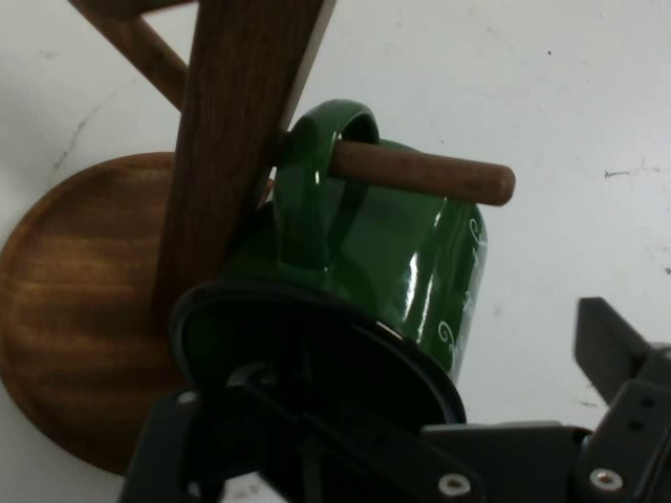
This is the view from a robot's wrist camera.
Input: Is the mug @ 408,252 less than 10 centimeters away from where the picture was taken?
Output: nope
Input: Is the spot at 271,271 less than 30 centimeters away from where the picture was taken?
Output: yep
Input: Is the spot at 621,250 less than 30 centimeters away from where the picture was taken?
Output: nope
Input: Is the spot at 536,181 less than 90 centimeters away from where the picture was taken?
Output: yep
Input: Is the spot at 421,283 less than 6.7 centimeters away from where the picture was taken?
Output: nope
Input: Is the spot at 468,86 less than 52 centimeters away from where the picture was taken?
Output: yep
